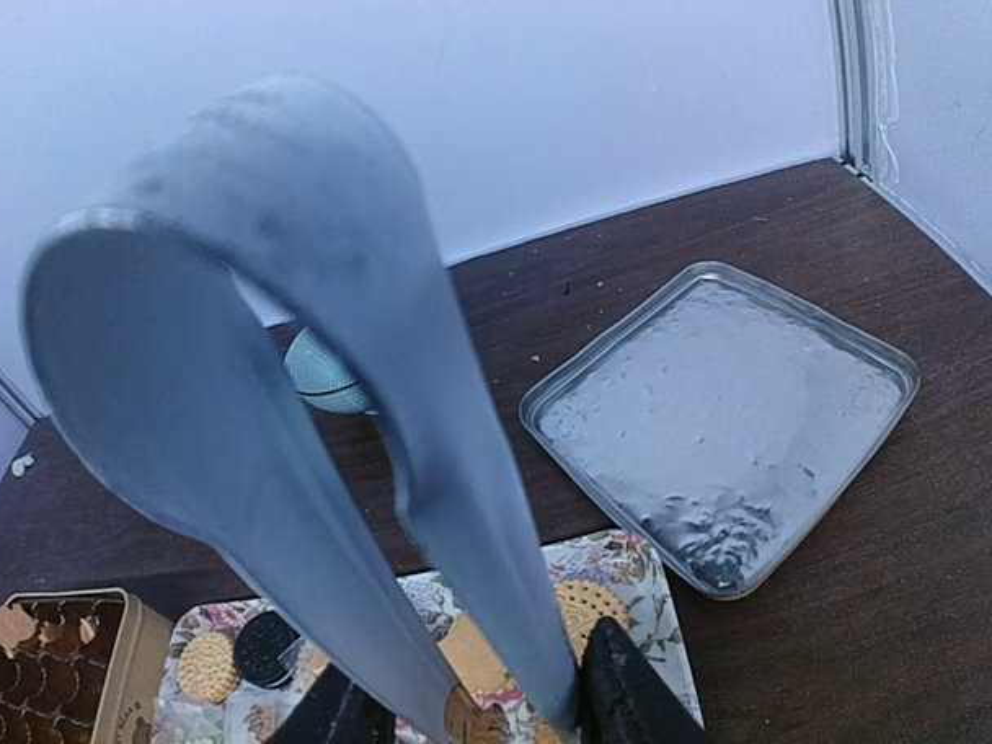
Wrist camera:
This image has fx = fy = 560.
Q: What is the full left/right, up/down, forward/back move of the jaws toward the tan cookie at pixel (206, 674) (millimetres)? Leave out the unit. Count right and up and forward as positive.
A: [-161, -192, 98]
